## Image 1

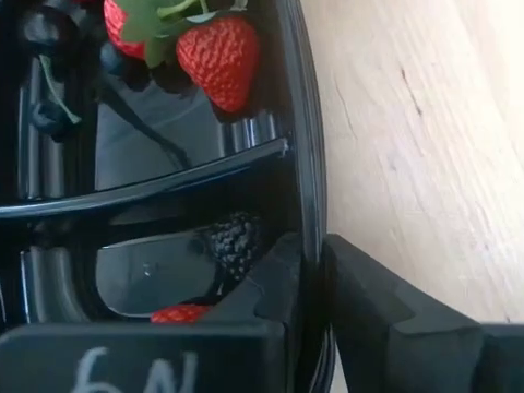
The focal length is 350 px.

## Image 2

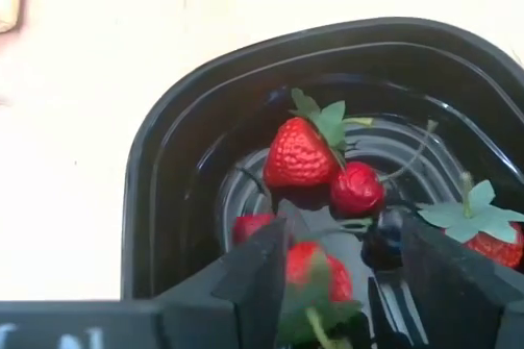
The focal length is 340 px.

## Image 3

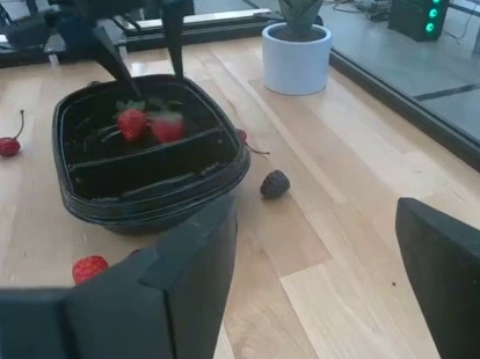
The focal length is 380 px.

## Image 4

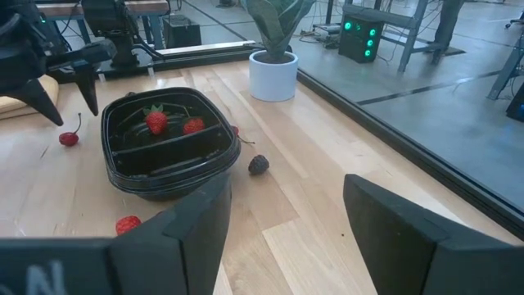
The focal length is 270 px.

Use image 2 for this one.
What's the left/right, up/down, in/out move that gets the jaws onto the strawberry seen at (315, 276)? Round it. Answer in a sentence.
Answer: Go 1 cm left, 2 cm down and 1 cm forward.
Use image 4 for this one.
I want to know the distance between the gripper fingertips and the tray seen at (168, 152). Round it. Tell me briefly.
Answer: 27 cm from the fingertips.
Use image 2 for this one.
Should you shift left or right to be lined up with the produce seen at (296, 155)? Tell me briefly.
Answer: The produce seen at (296, 155)? left.
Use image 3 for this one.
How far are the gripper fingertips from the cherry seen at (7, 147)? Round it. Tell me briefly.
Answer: About 41 cm straight-line.
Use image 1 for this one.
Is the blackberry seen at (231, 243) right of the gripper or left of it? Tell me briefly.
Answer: The blackberry seen at (231, 243)? left.
